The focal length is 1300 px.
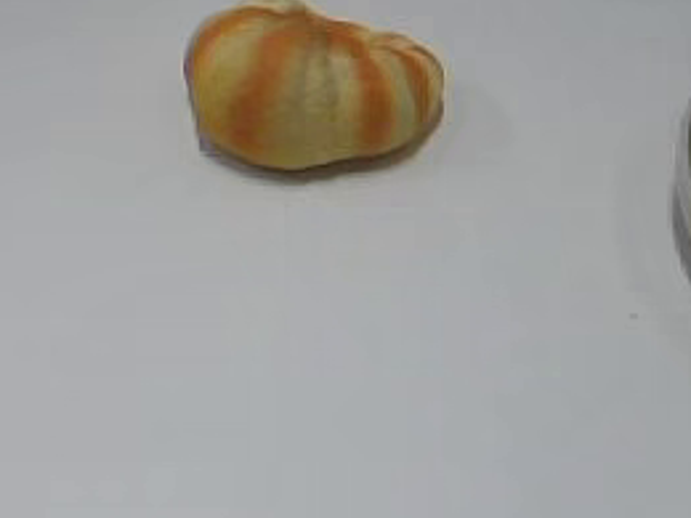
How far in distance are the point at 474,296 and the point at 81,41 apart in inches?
9.01

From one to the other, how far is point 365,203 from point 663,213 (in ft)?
0.38

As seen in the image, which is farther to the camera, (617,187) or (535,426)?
(617,187)

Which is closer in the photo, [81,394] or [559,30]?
[81,394]

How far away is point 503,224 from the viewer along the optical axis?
0.52 m

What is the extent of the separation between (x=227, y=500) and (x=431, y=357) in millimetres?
94

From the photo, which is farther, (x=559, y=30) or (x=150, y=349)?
(x=559, y=30)

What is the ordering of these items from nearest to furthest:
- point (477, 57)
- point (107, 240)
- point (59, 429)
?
point (59, 429) < point (107, 240) < point (477, 57)

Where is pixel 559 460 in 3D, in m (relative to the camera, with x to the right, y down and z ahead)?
(0.070, 0.066, 0.434)

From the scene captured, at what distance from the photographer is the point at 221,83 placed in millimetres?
510

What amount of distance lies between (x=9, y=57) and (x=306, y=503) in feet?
0.90

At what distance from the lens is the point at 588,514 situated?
419 mm

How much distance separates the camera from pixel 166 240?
0.50 metres

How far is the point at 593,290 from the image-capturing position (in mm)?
492

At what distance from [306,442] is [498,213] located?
5.42 inches

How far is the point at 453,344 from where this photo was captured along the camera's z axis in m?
0.47

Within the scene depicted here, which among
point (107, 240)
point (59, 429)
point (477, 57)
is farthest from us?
point (477, 57)

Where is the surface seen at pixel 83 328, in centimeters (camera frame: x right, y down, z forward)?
(-9.5, 2.5, 46.5)

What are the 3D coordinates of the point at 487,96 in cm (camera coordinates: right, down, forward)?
(6.1, -7.0, 57.4)

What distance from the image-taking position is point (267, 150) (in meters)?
0.52

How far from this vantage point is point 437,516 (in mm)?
414

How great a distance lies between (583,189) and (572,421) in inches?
4.73

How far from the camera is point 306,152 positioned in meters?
0.52
